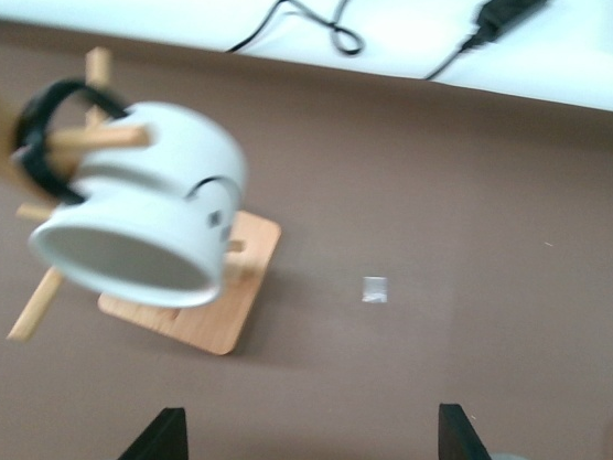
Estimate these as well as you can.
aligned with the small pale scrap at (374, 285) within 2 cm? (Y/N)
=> N.
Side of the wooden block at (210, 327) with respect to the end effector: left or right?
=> left
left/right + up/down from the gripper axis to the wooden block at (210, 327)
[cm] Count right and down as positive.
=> -13.4, 4.4
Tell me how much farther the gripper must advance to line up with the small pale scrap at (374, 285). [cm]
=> 33.0
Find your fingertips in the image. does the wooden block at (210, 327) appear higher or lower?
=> Higher.
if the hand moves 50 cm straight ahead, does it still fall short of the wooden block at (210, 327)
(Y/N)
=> N.
